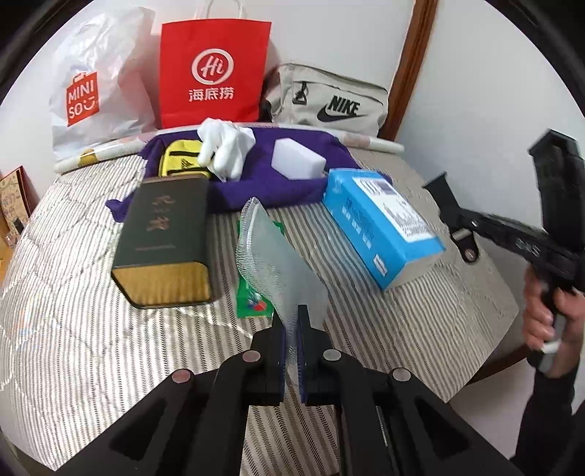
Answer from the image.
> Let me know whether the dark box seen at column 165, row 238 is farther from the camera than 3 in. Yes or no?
yes
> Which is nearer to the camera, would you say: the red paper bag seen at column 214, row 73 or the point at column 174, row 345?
Going with the point at column 174, row 345.
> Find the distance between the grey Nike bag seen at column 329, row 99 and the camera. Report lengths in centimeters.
The camera is 43.0 cm from the grey Nike bag seen at column 329, row 99.
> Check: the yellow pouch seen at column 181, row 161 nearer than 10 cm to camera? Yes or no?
no
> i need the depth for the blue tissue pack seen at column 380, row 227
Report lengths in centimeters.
21.3 cm, roughly.
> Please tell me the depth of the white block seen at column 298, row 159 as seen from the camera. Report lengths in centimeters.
29.9 cm from the camera.
